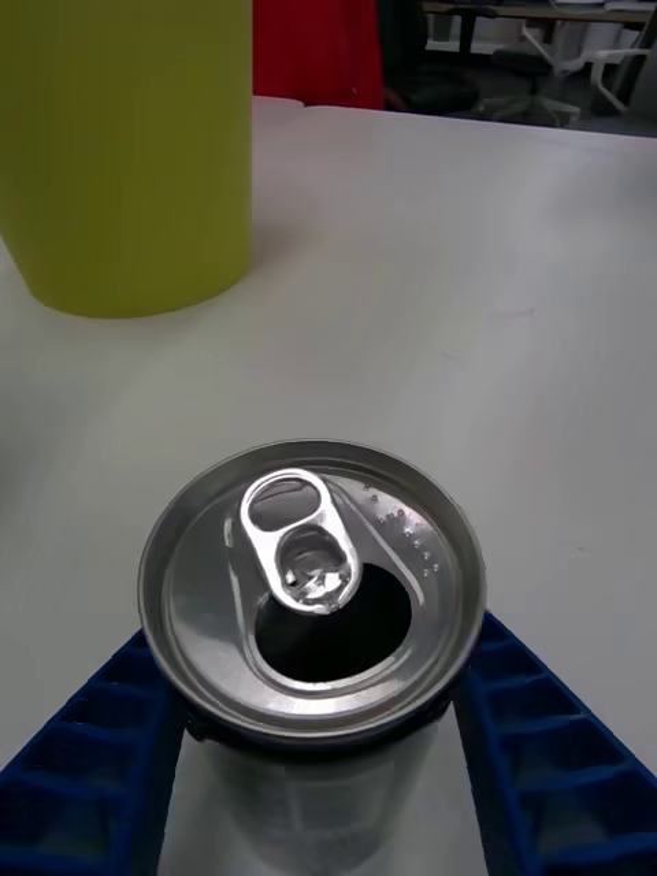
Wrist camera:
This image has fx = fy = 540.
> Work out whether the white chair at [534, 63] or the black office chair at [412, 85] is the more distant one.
The white chair
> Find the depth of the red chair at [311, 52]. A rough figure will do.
77 centimetres
